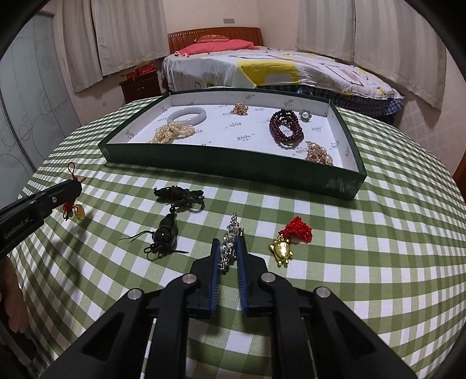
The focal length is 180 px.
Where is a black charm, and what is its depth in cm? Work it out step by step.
Pixel: (182, 198)
Edges: (177, 207), (181, 187)
Size in the image = √((181 − 177)² + (207 − 187)²) = 20 px
Actual size ≈ 1.8 cm
Distance from the camera = focal length × actual size / size in the image = 180 × 1.8 / 20 = 16.2 cm
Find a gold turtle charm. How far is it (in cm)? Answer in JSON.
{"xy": [280, 247], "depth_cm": 12.1}
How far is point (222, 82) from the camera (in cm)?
50.2
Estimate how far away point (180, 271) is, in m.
0.12
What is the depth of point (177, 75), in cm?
110.1
